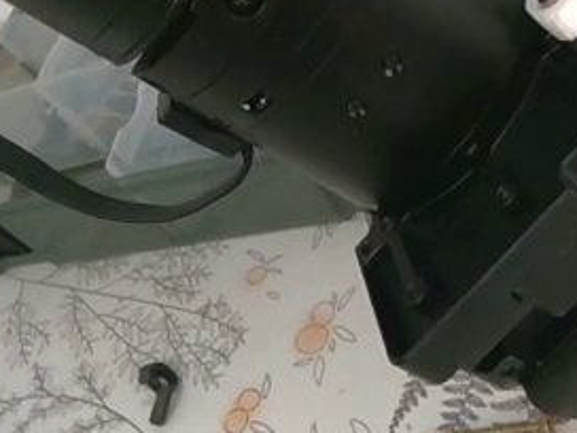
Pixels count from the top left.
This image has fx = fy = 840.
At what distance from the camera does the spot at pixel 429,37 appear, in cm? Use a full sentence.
The distance between the lens and the spot at pixel 429,37 is 13 cm.
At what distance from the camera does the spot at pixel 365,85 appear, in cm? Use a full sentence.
The distance between the lens and the spot at pixel 365,85 is 13 cm.
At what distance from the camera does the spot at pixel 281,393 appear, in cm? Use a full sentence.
The distance between the lens and the spot at pixel 281,393 is 29 cm.
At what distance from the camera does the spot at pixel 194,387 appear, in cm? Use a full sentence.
The distance between the lens and the spot at pixel 194,387 is 31 cm.
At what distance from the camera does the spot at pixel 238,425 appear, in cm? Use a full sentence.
The distance between the lens and the spot at pixel 238,425 is 29 cm.
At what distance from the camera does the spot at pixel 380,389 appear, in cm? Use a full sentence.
The distance between the lens and the spot at pixel 380,389 is 27 cm.
